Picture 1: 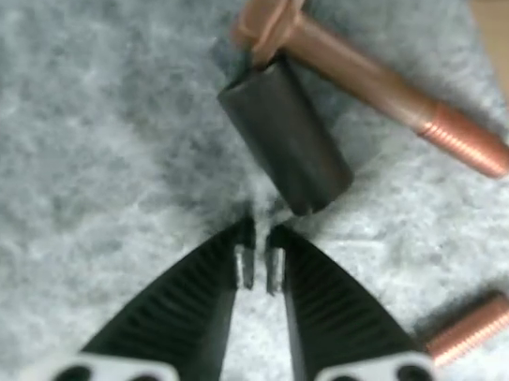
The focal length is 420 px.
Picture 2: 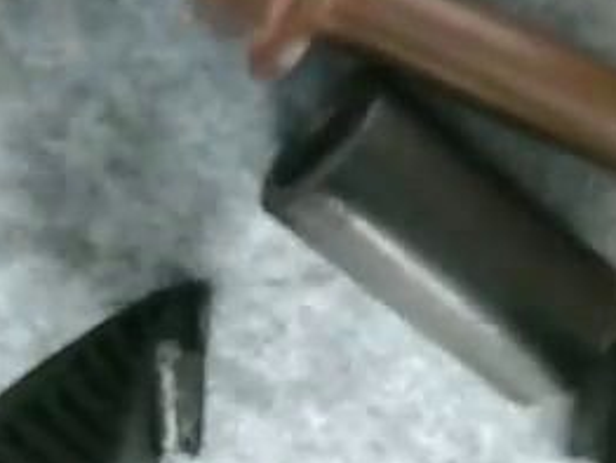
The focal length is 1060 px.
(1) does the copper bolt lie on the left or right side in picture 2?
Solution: right
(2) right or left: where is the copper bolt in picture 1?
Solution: right
